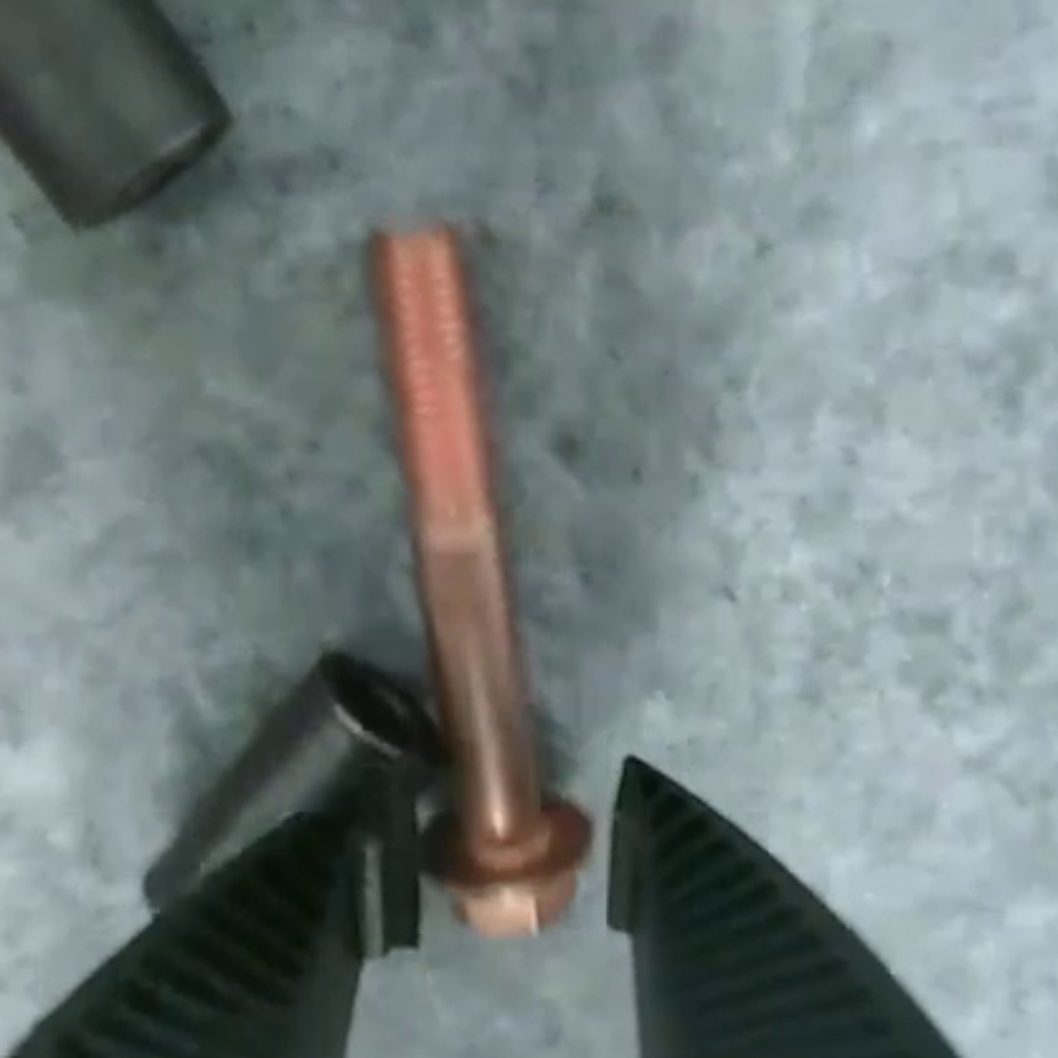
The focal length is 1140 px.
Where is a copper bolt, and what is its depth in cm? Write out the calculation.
Location: (455, 508)
Opposite edges: (446, 227), (518, 934)
Span in pixels = √((518 - 446)² + (934 - 227)²) = 711 px
Real span ≈ 7.6 cm
Distance = focal length × real span / span in pixels = 1140 × 7.6 / 711 = 12.2 cm
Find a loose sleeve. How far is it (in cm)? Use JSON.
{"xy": [277, 775], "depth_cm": 11.9}
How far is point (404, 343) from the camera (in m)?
0.114
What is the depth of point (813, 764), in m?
0.140
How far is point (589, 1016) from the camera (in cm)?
15.5
